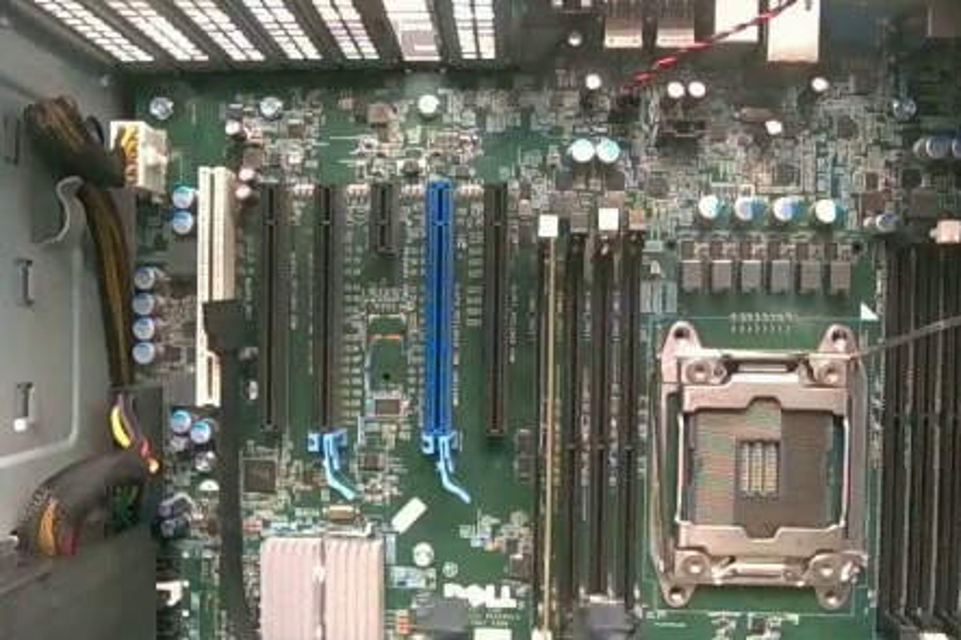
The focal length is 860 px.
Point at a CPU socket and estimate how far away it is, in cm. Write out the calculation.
Pixel: (756, 461)
Endpoints: (757, 583), (760, 351)
Size in pixels = sqrt((760 - 757)^2 + (583 - 351)^2) = 232 px
Real size ≈ 8.3 cm
Depth = focal length * real size / size in pixels = 860 * 8.3 / 232 = 30.8 cm
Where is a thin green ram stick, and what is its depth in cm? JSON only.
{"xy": [545, 439], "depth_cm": 29.9}
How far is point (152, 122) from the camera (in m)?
0.320
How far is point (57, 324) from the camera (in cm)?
28.3
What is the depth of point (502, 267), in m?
0.309
